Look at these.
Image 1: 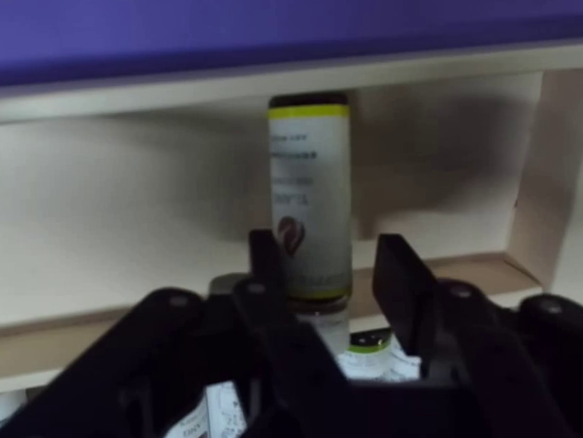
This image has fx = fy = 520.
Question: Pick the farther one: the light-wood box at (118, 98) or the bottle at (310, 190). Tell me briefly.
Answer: Probably the bottle.

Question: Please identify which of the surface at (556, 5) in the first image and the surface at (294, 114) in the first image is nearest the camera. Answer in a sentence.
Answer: The surface at (294, 114) in the first image sits closer.

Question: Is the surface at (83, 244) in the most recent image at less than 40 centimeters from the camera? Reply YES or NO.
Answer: YES

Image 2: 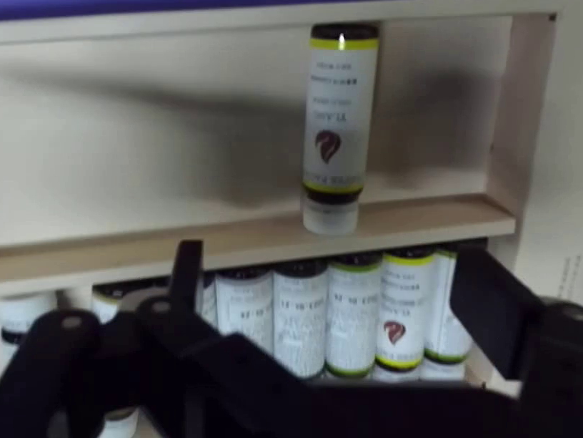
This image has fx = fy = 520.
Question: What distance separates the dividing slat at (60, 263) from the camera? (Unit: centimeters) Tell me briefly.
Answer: Somewhere near 19.7 centimeters.

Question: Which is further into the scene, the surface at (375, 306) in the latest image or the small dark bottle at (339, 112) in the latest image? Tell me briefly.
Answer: The surface at (375, 306) in the latest image, I'd say.

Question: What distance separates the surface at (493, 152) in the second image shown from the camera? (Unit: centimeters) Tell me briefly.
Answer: Roughly 23.6 centimeters.

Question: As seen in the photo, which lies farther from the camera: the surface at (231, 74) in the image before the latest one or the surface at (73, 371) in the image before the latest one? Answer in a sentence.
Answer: The more distant is the surface at (231, 74) in the image before the latest one.

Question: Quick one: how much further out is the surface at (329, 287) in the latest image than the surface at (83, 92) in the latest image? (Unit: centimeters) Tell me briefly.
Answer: Approximately 4.6 centimeters.

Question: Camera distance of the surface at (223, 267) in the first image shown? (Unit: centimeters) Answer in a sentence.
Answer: I'd estimate 19.0 centimeters.

